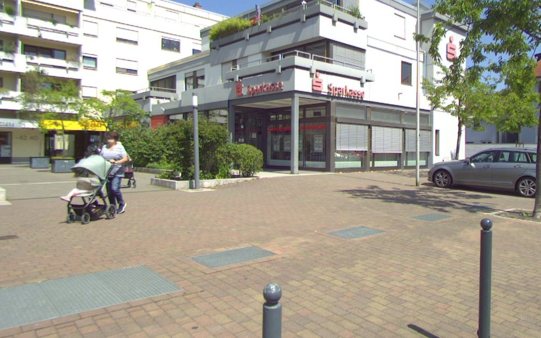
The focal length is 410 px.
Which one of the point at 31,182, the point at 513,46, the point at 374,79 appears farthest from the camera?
the point at 374,79

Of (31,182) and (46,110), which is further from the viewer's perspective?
(46,110)

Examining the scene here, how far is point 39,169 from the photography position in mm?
27419

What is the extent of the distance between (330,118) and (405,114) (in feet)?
20.2

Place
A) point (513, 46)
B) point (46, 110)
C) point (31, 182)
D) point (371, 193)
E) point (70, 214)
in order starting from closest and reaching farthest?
point (70, 214)
point (513, 46)
point (371, 193)
point (31, 182)
point (46, 110)

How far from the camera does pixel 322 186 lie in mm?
13401

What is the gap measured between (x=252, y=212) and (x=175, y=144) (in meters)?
6.64

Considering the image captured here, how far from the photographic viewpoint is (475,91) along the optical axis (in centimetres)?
1798

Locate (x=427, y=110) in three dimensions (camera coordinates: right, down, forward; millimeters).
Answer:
(9625, -3443, 24193)

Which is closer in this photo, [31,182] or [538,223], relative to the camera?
[538,223]

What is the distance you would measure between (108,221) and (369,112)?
1565cm

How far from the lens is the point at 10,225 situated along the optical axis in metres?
7.24

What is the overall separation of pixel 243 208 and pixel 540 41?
7357 mm

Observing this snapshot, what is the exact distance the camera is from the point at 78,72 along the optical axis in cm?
3442

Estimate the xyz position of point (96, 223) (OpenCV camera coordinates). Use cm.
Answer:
(-291, 88, 732)

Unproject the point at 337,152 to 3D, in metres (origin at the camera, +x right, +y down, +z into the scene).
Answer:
(3.24, -0.76, 19.60)

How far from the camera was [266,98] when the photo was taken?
19.0 metres

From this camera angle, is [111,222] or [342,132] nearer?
[111,222]

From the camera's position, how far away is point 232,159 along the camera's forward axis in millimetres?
15730

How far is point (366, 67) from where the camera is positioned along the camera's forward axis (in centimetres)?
2093

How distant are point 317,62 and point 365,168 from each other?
19.5 feet

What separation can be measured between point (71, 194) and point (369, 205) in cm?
622

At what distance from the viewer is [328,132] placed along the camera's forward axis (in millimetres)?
18979
